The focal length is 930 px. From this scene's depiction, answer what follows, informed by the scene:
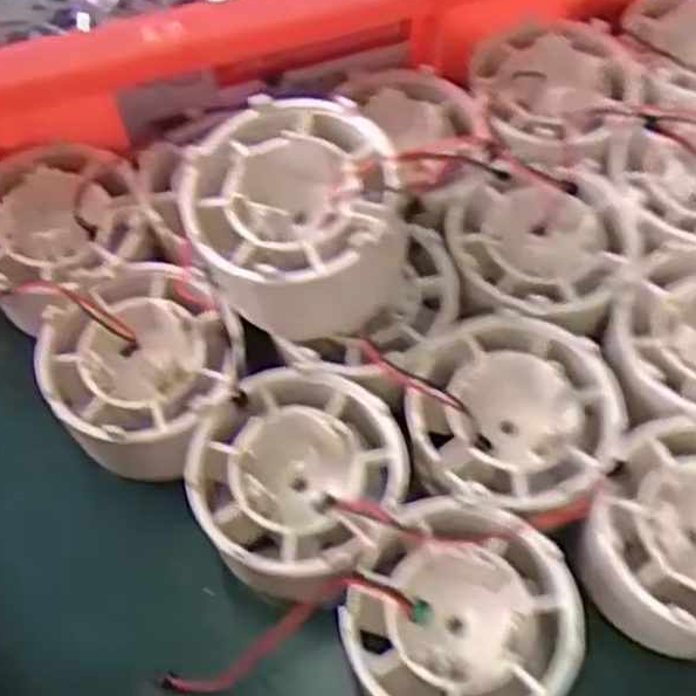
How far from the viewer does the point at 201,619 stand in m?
0.24

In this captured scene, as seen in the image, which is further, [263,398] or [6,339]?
[6,339]

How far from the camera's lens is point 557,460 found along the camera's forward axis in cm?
23.0

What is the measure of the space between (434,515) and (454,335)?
0.05 meters

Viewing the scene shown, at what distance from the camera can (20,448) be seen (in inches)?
10.61

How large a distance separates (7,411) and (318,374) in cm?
10.2

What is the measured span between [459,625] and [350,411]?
59mm

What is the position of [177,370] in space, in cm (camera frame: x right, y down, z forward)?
(-4.5, 0.6, 24.6)

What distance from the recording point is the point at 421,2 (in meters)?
0.26

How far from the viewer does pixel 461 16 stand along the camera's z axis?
0.27 m

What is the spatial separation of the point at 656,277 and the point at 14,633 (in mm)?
196

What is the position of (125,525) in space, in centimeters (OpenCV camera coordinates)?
(-6.1, 4.9, 25.8)

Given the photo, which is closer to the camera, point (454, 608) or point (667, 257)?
point (454, 608)

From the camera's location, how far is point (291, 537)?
22.1 cm

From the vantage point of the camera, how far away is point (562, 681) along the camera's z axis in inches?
7.96

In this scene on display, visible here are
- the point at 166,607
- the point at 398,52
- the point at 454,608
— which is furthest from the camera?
the point at 398,52

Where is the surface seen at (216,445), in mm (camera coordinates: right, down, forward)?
(-33, 24, 232)

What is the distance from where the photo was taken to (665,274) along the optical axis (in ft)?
0.83

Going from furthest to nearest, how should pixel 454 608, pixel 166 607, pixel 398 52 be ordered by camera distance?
pixel 398 52
pixel 166 607
pixel 454 608

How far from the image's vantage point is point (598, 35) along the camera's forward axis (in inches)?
11.40

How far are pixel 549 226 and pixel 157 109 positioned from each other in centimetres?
12.2

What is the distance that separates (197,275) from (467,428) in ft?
0.28

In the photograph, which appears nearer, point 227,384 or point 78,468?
point 227,384
